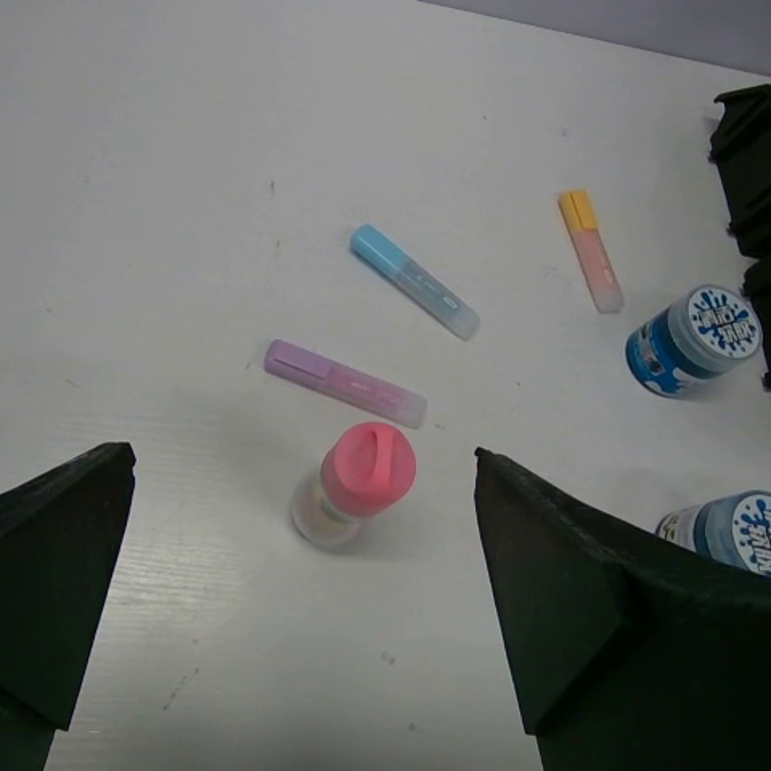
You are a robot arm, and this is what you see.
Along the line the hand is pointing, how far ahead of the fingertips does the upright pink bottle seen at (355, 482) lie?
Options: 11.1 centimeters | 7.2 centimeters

7.2 centimeters

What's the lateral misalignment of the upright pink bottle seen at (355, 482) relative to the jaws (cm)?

1.9 centimeters to the right

